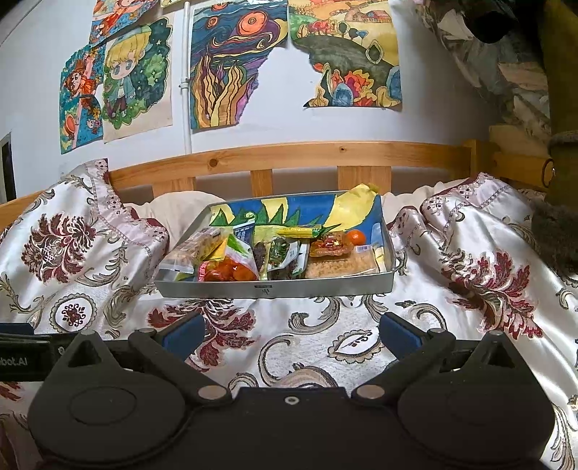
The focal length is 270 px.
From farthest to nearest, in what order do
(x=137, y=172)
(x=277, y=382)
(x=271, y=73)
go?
(x=137, y=172), (x=271, y=73), (x=277, y=382)

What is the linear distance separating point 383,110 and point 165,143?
1.844 feet

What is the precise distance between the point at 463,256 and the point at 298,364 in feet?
0.802

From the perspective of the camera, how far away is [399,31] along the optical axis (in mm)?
469

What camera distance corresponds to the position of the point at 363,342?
0.255 meters

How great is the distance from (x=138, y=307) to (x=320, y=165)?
44.1 cm

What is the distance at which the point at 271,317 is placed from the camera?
1.045 ft

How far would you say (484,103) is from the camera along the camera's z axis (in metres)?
0.501

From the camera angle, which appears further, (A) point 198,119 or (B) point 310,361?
(A) point 198,119

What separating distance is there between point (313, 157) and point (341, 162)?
0.199ft

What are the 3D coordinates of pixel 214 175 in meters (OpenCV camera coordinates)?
(-0.181, -0.170, 0.591)

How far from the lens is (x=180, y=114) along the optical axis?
594mm

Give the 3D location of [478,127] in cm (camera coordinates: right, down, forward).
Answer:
(48.6, -31.8, 53.1)

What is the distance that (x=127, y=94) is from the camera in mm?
571

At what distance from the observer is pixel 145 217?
523mm

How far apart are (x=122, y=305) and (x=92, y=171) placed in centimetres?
40.6

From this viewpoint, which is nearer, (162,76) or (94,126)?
(162,76)

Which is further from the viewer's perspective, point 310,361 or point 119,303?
point 119,303

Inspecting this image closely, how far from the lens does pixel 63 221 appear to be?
398 mm

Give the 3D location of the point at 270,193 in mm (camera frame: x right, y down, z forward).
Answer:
(-49, -123, 586)

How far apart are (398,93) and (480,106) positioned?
0.240 meters

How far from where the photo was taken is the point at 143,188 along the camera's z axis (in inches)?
24.05

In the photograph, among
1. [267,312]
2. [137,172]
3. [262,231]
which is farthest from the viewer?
[137,172]
